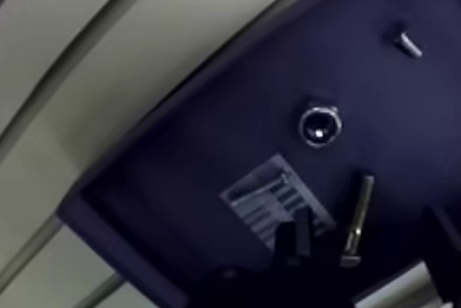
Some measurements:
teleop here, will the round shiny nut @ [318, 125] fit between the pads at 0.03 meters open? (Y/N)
Y
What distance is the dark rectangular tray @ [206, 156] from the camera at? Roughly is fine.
Roughly 0.20 meters from the viewpoint.
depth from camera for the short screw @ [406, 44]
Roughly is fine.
Its depth is about 0.18 meters.
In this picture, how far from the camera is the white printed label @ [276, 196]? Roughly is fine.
Depth: 0.22 meters.
